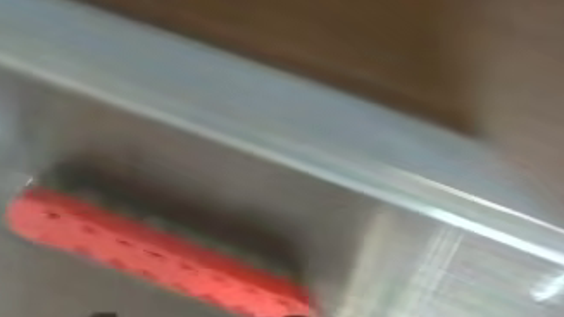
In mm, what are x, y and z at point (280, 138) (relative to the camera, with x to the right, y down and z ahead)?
(-1, -8, 212)

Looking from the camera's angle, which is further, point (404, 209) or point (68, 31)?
point (404, 209)

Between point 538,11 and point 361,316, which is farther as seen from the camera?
point 361,316

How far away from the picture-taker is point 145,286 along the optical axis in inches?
9.48

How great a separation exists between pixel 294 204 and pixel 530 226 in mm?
86

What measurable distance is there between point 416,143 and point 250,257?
79 mm

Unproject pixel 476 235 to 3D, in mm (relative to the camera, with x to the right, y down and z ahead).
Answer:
(72, 29, 225)

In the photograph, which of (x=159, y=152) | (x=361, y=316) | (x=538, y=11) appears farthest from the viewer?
(x=361, y=316)

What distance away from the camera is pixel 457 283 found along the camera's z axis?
0.769 feet

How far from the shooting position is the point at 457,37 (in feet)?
0.644

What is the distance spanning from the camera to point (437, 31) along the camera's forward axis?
0.196 meters

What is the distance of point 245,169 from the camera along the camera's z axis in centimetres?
21.7

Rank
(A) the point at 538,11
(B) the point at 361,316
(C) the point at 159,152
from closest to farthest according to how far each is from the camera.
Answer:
1. (A) the point at 538,11
2. (C) the point at 159,152
3. (B) the point at 361,316

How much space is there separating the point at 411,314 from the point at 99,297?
0.133 m

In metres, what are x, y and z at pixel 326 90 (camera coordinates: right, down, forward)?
(0.015, -0.024, 0.204)

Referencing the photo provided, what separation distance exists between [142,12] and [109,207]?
8.2 cm

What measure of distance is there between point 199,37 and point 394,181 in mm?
90

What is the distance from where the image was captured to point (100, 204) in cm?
22.5

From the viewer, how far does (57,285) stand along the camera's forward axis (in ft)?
0.794

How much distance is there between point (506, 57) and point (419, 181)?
2.04 inches

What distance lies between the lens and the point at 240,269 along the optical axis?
0.218 metres

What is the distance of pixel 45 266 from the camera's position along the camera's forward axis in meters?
0.238
